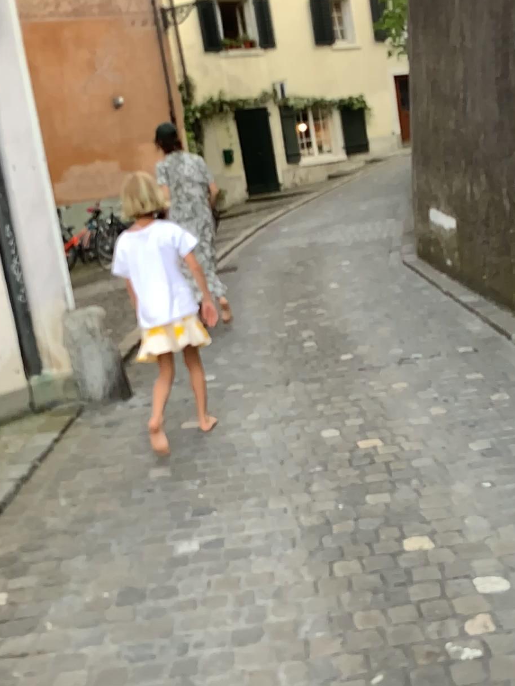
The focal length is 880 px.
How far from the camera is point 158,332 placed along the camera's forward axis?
4176 millimetres

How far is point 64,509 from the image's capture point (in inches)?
141

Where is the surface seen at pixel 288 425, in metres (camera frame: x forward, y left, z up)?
(4.25, -0.15, -0.40)

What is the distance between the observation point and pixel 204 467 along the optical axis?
12.7 ft

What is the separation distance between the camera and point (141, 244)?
4.18m

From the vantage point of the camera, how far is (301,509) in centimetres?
333

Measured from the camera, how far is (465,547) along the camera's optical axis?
287 centimetres

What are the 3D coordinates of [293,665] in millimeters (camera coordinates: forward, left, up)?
(2372, -95, -866)

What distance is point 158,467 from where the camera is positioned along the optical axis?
3920mm

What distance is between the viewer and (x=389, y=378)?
474cm

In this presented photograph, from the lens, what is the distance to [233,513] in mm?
3360

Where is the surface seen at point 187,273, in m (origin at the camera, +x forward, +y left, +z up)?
(4.20, 0.33, 0.33)
